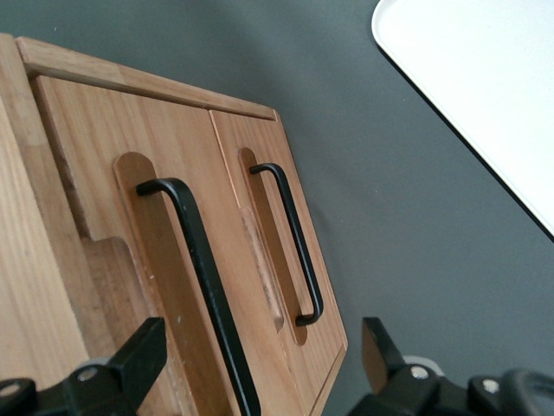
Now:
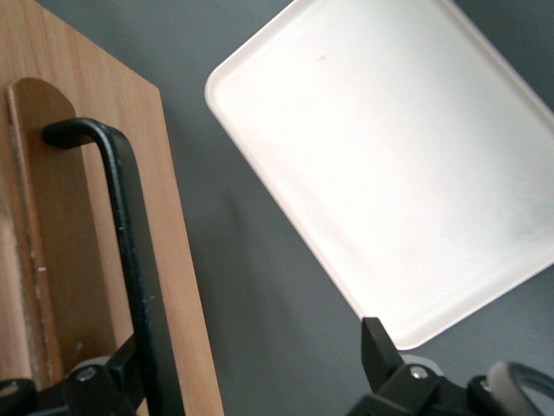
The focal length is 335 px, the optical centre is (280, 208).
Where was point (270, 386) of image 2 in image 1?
[453, 314]
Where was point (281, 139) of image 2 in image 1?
[460, 66]
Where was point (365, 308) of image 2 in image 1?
out of view
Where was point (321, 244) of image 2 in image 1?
[510, 174]
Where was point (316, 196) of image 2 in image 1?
[503, 123]
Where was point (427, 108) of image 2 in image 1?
out of view
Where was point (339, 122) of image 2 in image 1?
[535, 35]
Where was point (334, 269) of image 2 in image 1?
[526, 198]
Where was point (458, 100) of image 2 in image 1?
out of view
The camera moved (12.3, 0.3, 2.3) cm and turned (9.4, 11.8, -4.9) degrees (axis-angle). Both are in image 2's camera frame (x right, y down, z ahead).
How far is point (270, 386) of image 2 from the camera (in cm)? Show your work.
Same point in image 1: (453, 314)
Lens distortion: small
Without the rotation = (453, 314) rotated by (-9.4, -11.8, 4.9) degrees = (370, 379)
Shift in x = 370 - 270 = 100 px
Pixels from centre = 370 - 280 = 90 px
Depth = (focal length * move right - pixels from centre * move ahead) / shift = (335 * 12.3 - 90 * 2.3) / 100 = (4120.5 - 207) / 100 = 3913.5 / 100 = 39.1 cm
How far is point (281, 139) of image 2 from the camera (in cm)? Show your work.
Same point in image 1: (460, 66)
Lens distortion: small
Without the rotation = (460, 66) rotated by (-9.4, -11.8, 4.9) degrees = (380, 147)
Shift in x = 380 - 281 = 99 px
Pixels from centre = 380 - 280 = 100 px
Depth = (focal length * move right - pixels from centre * move ahead) / shift = (335 * 12.3 - 100 * 2.3) / 99 = (4120.5 - 230) / 99 = 3890.5 / 99 = 39.3 cm
